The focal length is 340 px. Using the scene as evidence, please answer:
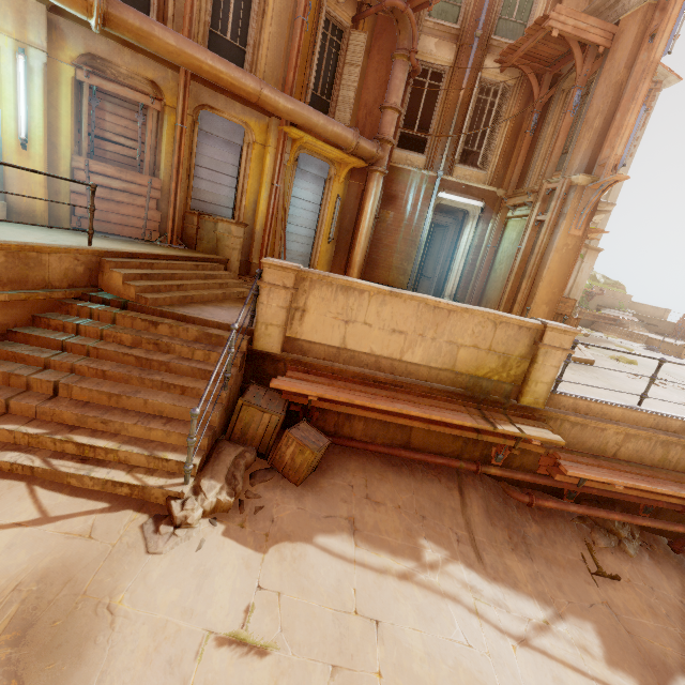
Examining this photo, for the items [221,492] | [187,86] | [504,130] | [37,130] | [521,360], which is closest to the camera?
[221,492]

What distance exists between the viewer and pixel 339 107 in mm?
10922

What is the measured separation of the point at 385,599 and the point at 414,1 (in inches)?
555

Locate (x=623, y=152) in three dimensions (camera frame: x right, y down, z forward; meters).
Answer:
(6.64, -4.49, 8.09)

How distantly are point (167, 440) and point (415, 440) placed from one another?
4.07 m

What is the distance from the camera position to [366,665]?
3.31m

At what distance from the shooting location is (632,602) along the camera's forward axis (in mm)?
5430

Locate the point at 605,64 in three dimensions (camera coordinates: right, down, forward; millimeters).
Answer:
(6803, -7191, 8867)

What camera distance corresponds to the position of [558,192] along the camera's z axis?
923 centimetres

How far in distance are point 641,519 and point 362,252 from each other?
9.73m

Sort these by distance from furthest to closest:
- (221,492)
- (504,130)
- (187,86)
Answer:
(504,130) > (187,86) > (221,492)

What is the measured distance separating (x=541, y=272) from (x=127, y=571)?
10817 mm

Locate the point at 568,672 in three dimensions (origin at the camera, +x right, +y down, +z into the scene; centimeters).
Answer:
(270, 393, 408)

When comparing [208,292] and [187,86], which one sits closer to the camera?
[208,292]

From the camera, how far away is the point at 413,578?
432 centimetres

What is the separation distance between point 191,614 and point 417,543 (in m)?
3.00

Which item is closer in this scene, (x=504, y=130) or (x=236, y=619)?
(x=236, y=619)

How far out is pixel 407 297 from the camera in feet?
18.4

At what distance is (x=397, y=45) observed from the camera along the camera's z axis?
407 inches

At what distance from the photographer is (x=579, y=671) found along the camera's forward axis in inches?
163

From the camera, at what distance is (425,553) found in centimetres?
473

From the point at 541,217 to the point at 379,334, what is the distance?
7207 millimetres
